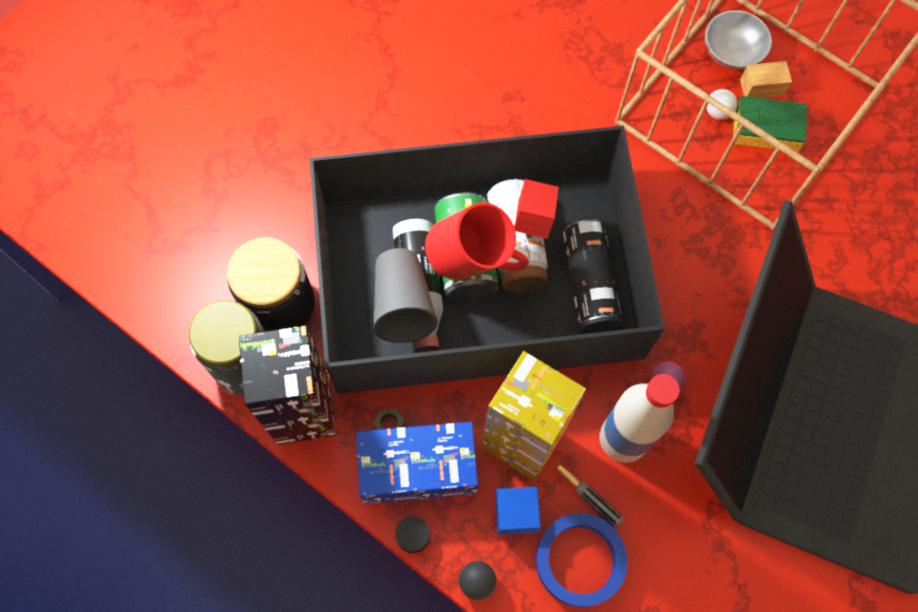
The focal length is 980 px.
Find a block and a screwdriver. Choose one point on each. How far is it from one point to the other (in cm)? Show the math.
Block: pixel (766, 79), depth ≈ 130.4 cm
Screwdriver: pixel (593, 498), depth ≈ 113.7 cm
Offset in the image plane ≈ 58.2 cm
Depth offset = 130.4 − 113.7 = 16.7 cm
Distance = √(offset in the image plane² + depth offset²) = √(58.2² + 16.7²) = 60.5 cm
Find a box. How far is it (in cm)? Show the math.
Position in the image: (416, 463)
Edges: (358, 468), (474, 457)
Size in the image = √((474 − 358)² + (468 − 457)²) = 117 px
True size ≈ 13.1 cm
Depth = focal length × true size ÷ size in the image = 980 × 13.1 ÷ 117 = 109.7 cm
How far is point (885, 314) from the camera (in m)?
1.219
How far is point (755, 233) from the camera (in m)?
1.267
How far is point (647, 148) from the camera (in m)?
1.307
